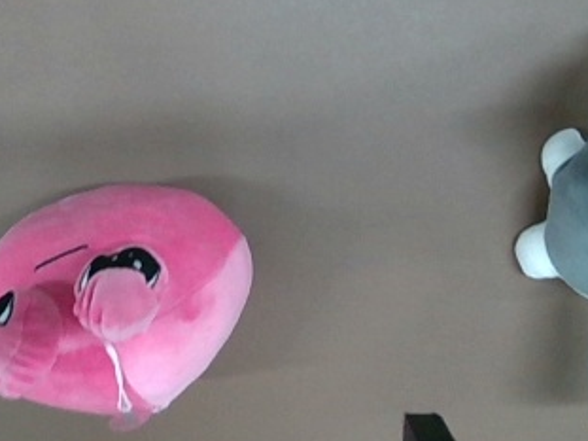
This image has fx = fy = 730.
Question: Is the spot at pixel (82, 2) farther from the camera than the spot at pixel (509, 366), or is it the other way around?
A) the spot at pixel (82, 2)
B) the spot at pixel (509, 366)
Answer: B) the spot at pixel (509, 366)

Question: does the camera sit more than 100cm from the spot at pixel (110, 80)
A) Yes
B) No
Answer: B) No

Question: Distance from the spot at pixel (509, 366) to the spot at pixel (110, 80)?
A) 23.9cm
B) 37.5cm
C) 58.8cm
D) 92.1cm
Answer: B) 37.5cm

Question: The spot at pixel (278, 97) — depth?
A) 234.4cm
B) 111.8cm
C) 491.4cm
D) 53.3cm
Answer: D) 53.3cm

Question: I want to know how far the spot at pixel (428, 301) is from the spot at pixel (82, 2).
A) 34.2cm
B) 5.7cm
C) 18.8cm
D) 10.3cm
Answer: A) 34.2cm

